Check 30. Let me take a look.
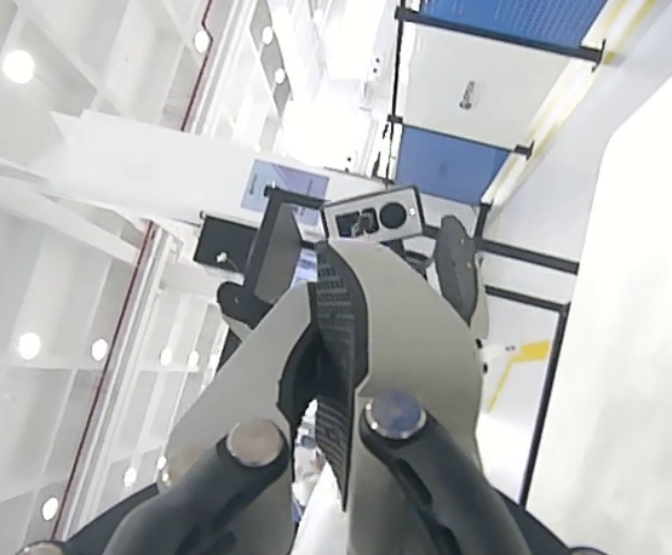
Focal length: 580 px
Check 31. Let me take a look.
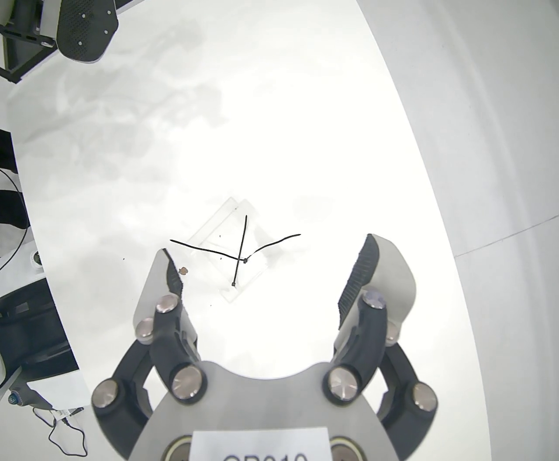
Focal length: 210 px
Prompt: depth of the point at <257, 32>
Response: Looks like 28 cm.

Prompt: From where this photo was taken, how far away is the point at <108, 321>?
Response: I'd estimate 30 cm.

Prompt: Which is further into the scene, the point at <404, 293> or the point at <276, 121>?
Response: The point at <276, 121> is further away.

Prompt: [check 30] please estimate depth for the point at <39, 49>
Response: Roughly 301 cm from the viewpoint.

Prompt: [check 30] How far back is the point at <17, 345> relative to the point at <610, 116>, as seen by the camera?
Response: About 134 cm.

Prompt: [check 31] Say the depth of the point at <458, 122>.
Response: I'd say 72 cm.

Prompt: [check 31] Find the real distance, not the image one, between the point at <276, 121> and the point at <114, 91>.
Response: The distance is about 25 cm.

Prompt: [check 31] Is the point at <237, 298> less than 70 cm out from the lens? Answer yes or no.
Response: Yes.

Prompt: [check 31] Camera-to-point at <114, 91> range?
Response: Approximately 30 cm.

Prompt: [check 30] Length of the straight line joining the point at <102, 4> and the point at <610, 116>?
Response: I'd say 291 cm.

